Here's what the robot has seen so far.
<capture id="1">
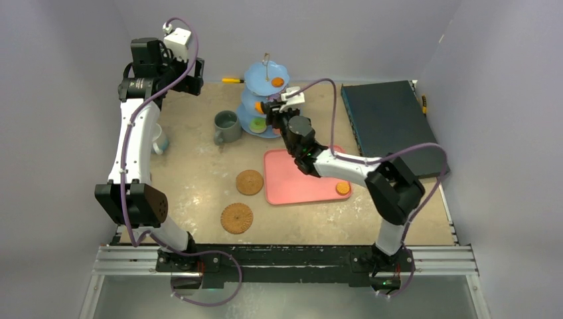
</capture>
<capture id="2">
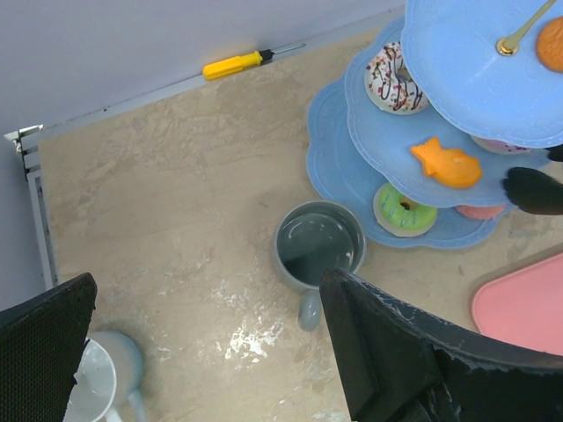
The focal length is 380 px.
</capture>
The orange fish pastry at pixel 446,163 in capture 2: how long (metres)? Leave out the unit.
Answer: 0.064
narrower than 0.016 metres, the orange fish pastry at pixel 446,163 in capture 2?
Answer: No
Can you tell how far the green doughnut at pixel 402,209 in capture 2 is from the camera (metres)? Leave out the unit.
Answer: 0.411
